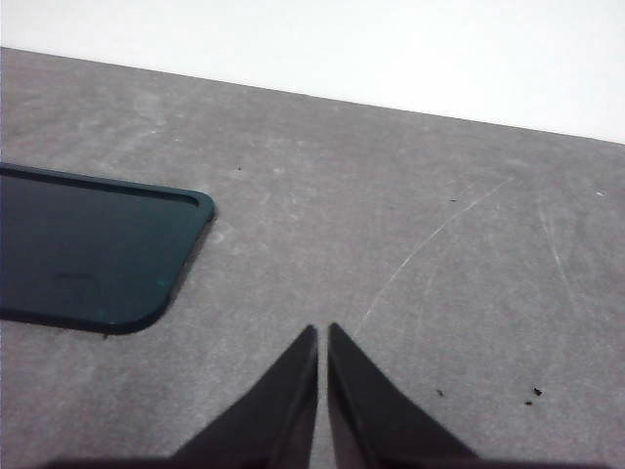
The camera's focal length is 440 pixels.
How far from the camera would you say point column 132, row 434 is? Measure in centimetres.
21 cm
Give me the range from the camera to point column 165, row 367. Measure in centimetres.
24 cm
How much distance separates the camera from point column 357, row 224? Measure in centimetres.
39 cm
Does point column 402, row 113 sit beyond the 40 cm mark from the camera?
yes
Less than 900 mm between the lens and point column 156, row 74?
yes
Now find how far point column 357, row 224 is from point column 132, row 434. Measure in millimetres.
243 mm
